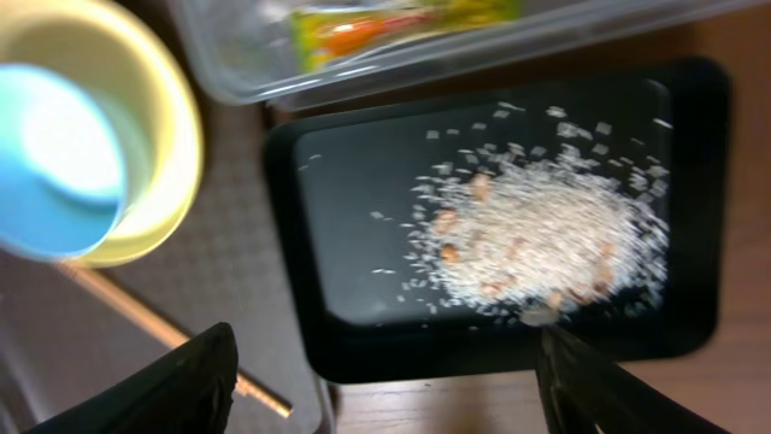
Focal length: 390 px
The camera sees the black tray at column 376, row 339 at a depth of 31.1 cm.
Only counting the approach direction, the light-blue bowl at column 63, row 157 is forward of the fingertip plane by 20.6 cm.
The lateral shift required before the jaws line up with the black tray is 0.6 cm to the left.
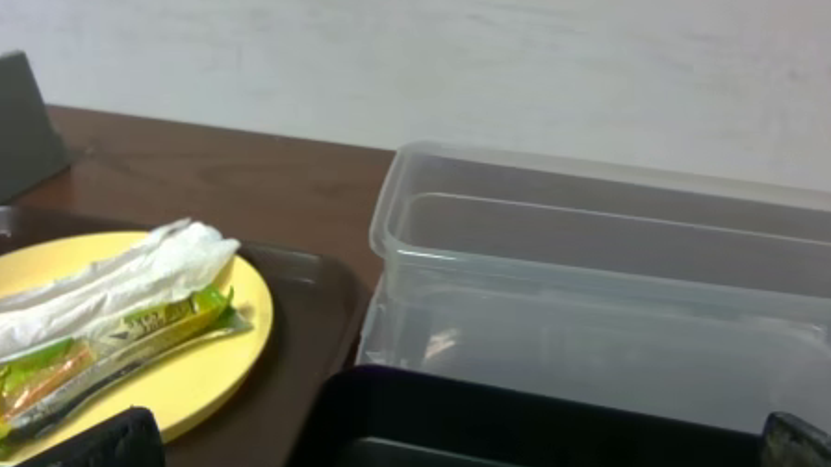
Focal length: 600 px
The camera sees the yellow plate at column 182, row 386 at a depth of 31.0 cm.
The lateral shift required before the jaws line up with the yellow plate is 14.0 cm to the left.
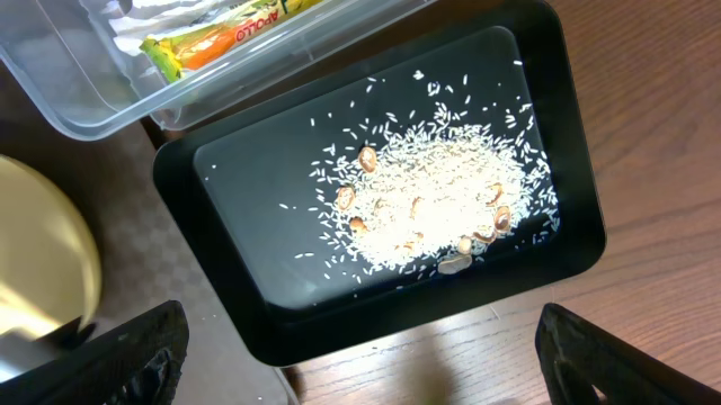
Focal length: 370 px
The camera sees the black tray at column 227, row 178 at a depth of 27.9 cm.
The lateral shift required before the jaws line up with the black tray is 10.1 cm to the left.
